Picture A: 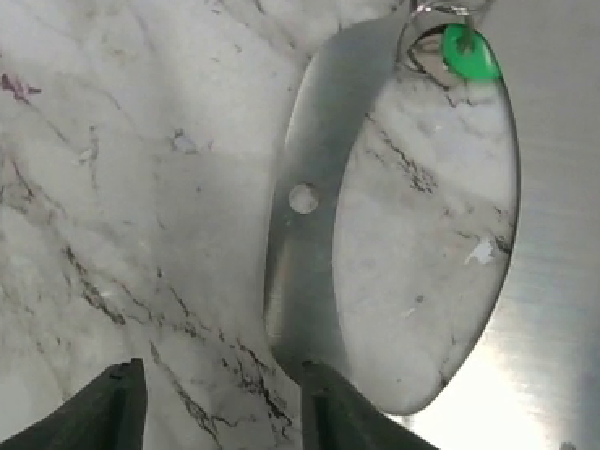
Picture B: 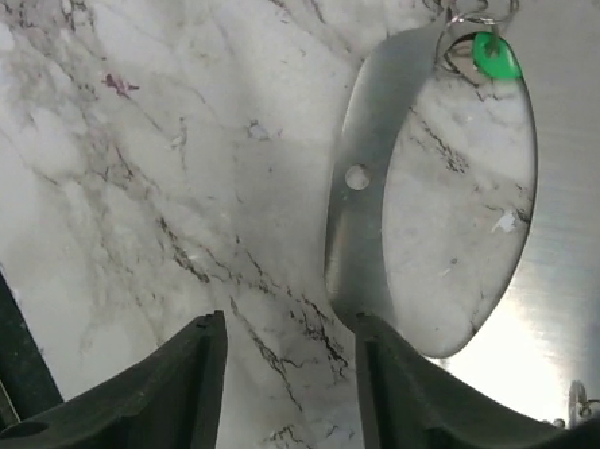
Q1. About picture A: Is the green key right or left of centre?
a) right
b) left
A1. a

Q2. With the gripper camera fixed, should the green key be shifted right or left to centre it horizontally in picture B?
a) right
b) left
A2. b

